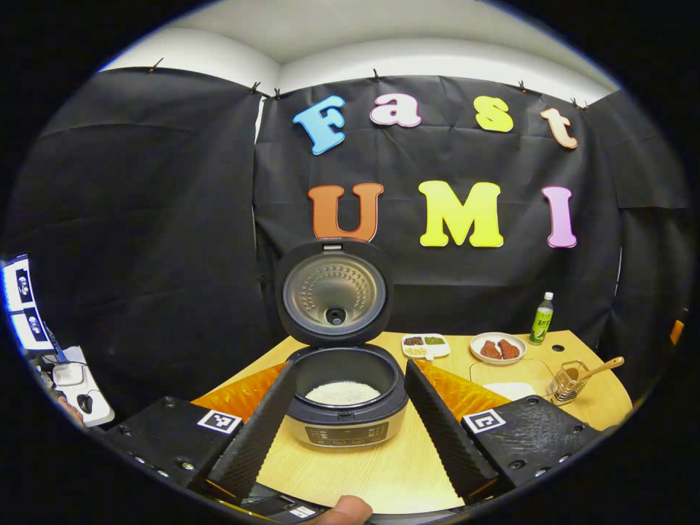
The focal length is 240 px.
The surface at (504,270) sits 78.8 centimeters from the camera.
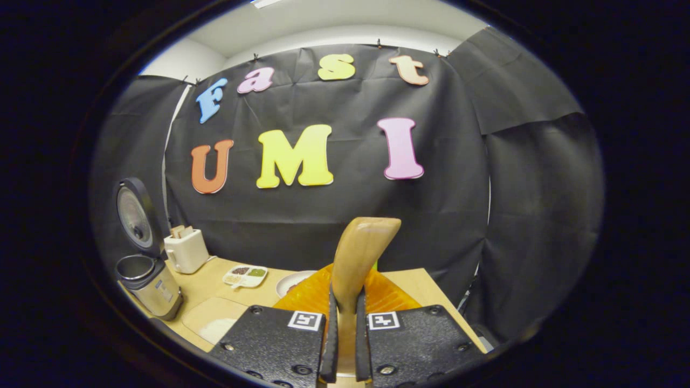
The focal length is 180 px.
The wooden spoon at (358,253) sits 8.5 centimeters from the camera.
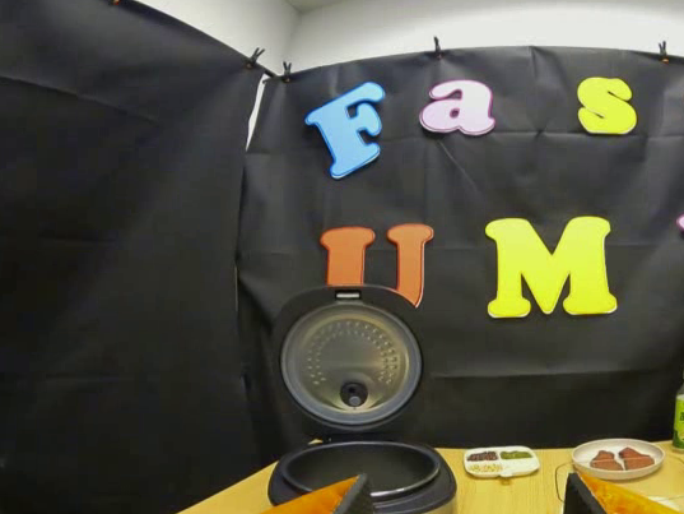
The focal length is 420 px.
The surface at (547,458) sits 67.2 centimeters from the camera.
